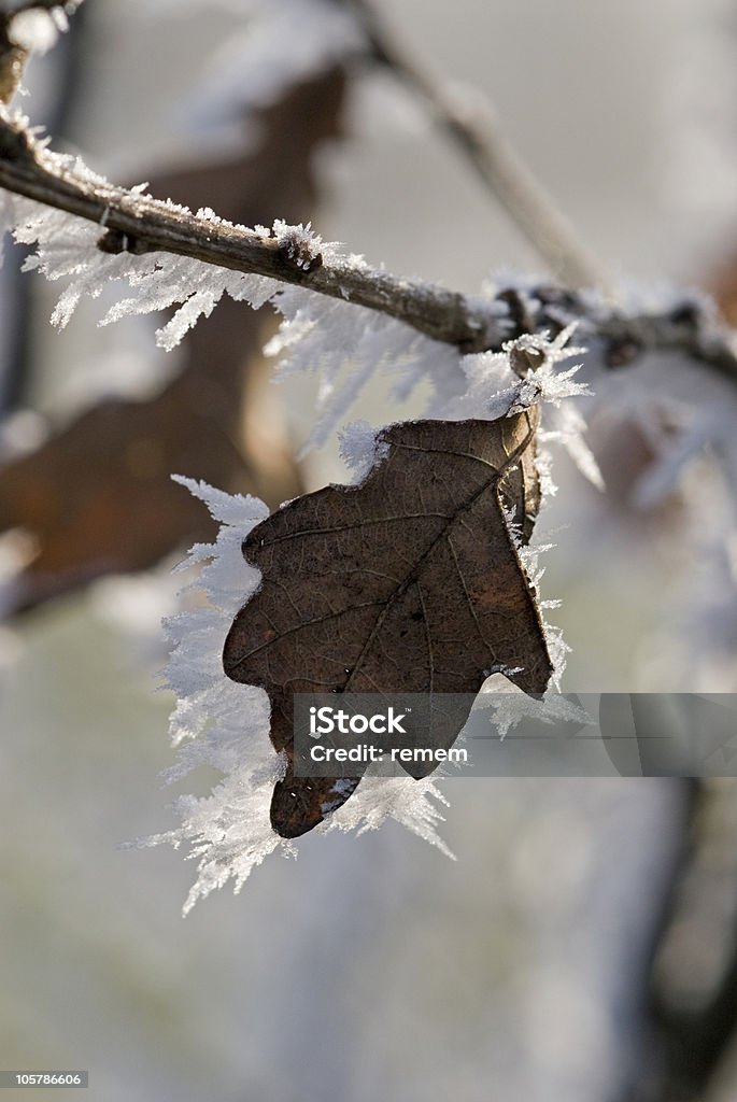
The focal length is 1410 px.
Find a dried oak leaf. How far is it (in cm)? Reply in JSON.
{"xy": [395, 587], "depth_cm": 17.2}
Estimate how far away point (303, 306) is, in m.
0.195
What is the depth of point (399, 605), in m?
0.172
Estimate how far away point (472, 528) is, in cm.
17.4
